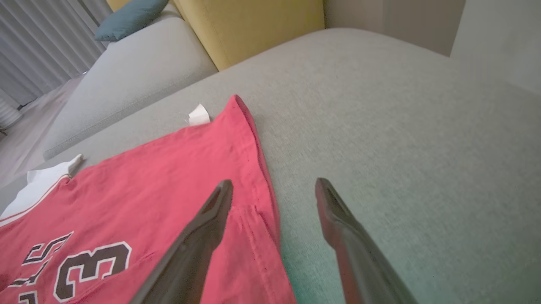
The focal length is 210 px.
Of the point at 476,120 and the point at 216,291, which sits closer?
the point at 216,291

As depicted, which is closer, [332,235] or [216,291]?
[332,235]

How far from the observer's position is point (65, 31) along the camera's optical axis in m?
2.54

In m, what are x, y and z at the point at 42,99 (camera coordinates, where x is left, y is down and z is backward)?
(3.084, -0.950, -2.661)

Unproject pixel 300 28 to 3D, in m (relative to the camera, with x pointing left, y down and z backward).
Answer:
(-0.077, -0.360, -0.528)

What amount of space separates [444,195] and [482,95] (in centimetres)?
13.3

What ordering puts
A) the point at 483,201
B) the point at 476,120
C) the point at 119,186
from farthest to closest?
the point at 119,186
the point at 476,120
the point at 483,201

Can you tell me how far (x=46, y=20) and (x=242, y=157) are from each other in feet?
13.13

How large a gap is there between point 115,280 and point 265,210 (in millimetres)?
139

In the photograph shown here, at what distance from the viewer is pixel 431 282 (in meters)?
0.12

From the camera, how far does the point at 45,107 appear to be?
230.8 centimetres

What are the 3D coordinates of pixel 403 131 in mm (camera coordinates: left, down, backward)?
(-127, -36, -197)

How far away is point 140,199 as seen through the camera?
21.7 cm

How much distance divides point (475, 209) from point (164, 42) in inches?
40.26

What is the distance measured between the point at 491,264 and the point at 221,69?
63.5 cm

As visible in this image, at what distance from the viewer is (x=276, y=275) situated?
0.14 metres

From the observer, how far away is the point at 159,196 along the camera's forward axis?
0.21 meters

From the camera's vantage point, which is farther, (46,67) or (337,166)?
(46,67)

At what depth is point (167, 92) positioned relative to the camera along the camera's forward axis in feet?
1.84

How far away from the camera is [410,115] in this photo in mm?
208

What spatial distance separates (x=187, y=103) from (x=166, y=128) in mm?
66

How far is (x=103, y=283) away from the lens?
169 mm

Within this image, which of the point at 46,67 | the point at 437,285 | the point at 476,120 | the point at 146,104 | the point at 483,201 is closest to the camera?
the point at 437,285
